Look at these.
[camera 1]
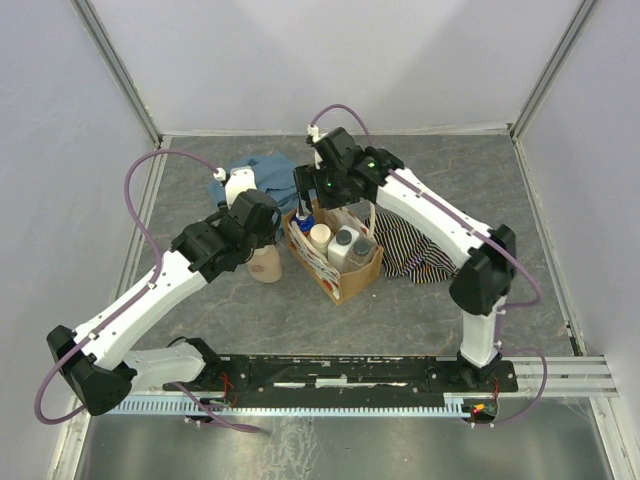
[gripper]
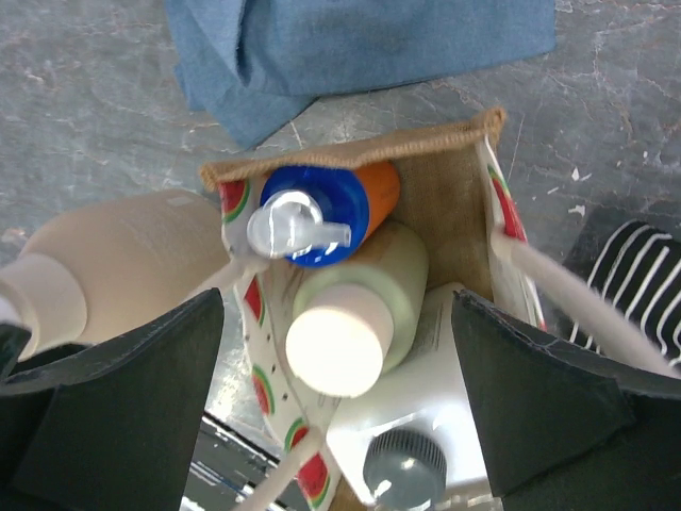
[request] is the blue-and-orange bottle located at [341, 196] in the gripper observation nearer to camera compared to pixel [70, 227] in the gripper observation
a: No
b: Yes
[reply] b
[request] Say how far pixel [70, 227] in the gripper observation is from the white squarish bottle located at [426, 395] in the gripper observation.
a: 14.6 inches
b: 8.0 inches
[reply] b
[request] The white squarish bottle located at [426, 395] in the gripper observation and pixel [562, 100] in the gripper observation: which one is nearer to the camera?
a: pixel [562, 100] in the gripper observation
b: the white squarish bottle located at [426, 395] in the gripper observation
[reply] b
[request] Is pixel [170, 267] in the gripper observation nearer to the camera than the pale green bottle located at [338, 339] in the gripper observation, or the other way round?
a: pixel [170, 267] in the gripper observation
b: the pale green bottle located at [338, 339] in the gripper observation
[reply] b
